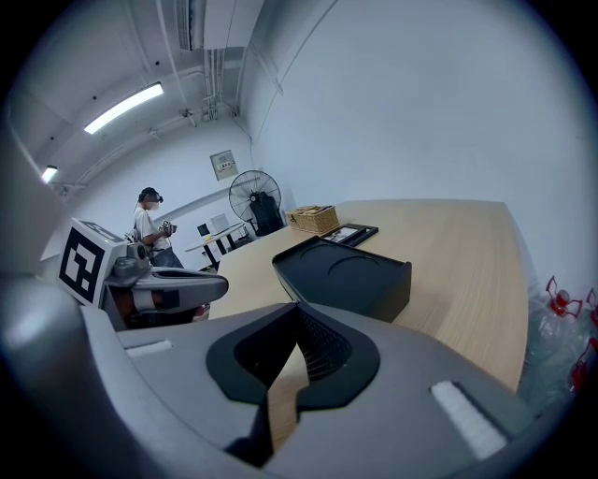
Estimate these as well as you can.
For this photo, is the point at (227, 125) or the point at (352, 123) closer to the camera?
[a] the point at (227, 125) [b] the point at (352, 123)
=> [b] the point at (352, 123)
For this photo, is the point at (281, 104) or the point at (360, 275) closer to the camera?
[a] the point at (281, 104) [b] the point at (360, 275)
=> [b] the point at (360, 275)
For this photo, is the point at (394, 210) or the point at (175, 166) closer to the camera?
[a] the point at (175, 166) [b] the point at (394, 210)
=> [b] the point at (394, 210)
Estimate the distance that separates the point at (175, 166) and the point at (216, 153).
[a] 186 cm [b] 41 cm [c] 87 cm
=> [c] 87 cm
